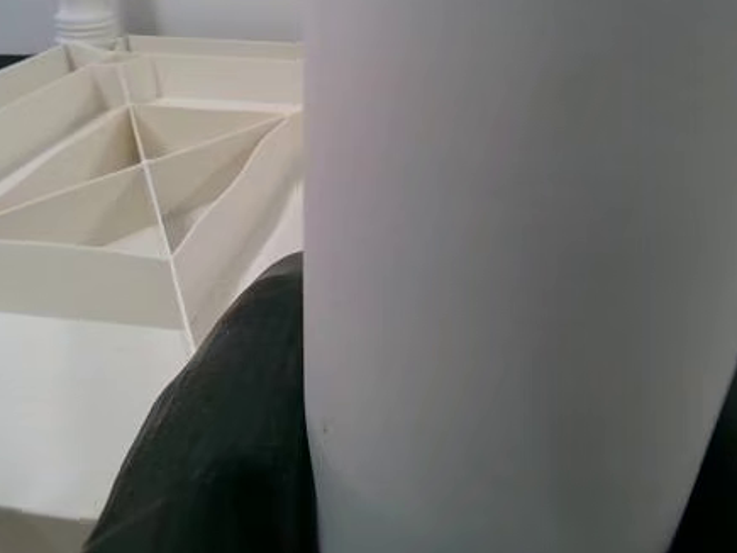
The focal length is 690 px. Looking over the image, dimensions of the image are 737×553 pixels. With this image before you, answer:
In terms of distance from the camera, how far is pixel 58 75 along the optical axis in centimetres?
52.3

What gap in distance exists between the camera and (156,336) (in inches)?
10.43

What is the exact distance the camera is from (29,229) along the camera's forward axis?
0.309 m

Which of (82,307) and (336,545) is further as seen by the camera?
(82,307)

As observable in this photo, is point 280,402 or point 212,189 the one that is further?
point 212,189

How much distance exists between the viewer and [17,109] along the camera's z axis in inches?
17.54

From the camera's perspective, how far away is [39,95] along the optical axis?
18.54 inches

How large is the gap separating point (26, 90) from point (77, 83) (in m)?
0.034

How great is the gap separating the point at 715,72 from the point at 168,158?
329 mm

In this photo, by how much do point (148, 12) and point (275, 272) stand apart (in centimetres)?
54.4

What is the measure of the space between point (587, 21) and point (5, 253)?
0.275 meters

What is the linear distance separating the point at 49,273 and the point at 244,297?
0.741 ft

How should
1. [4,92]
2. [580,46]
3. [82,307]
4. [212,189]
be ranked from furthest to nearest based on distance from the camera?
[4,92] > [212,189] > [82,307] > [580,46]

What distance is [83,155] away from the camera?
39.6cm

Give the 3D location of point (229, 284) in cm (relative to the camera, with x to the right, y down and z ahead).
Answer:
(-5.9, 0.3, 29.5)

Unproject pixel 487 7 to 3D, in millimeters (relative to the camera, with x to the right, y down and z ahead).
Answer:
(8, -19, 46)

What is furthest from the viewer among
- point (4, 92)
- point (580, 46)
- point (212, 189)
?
point (4, 92)

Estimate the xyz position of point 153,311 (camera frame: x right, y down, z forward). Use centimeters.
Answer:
(-8.3, 1.3, 27.0)

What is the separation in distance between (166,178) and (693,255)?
12.70 inches

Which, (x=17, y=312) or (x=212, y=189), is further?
(x=212, y=189)

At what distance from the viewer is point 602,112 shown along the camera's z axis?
48 mm

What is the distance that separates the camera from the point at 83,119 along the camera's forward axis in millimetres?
474

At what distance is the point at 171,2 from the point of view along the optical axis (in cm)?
54.1
